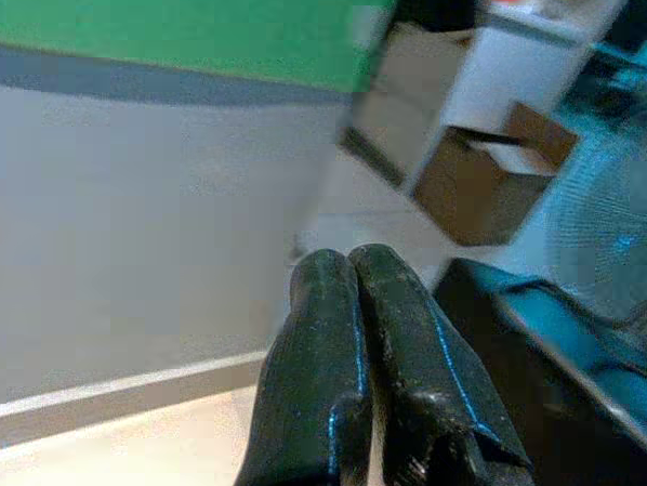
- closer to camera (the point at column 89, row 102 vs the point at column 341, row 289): The point at column 341, row 289
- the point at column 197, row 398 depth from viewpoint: 81 cm
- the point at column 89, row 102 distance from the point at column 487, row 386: 49 cm
